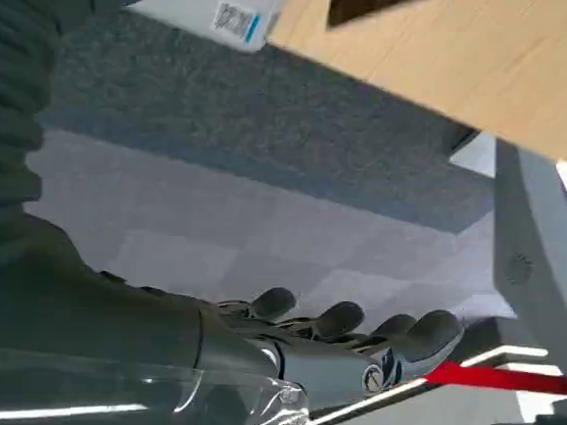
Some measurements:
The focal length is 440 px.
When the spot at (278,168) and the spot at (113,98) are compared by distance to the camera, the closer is the spot at (113,98).
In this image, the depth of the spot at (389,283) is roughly 2.46 m.
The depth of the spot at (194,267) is 2.25 m.
